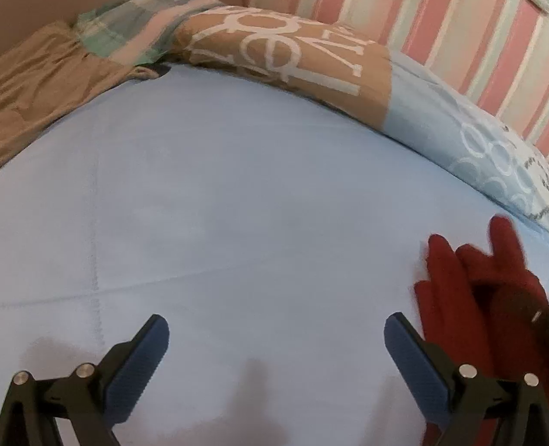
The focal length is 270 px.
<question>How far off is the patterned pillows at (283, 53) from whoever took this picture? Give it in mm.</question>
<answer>Approximately 522 mm.</answer>
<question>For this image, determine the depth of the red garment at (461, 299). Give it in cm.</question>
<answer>23.1 cm or so.</answer>
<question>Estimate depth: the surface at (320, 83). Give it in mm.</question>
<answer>I'd estimate 533 mm.</answer>
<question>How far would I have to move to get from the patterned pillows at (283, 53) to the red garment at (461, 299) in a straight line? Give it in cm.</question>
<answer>Best guess: 58.4 cm.</answer>
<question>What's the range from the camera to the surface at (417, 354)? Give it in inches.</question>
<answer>Around 3.1 in.</answer>
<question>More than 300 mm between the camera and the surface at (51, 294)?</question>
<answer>No</answer>
